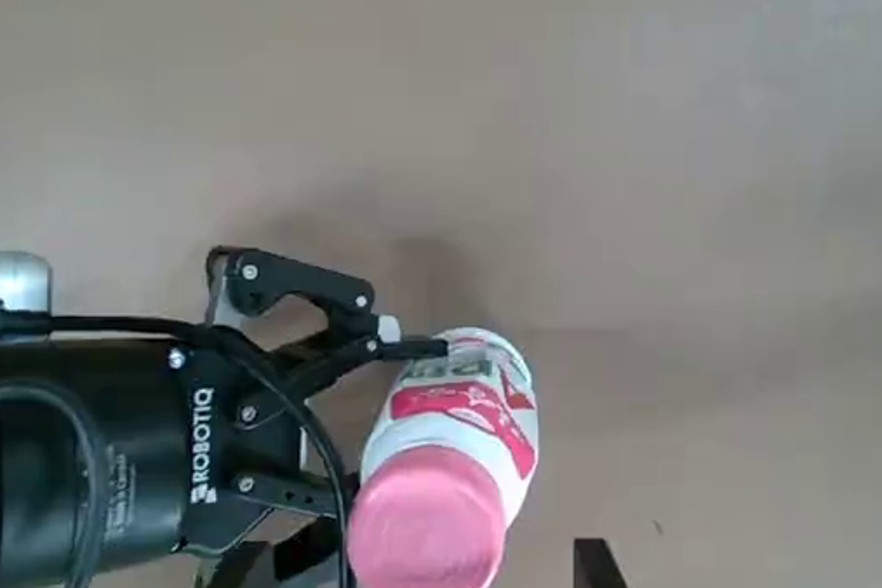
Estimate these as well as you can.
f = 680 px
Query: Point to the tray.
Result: I can't see the tray here.
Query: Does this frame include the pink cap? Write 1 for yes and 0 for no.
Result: 1
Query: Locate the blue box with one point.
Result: The camera can't see the blue box from here.
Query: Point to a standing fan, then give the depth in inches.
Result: The camera can't see the standing fan from here.
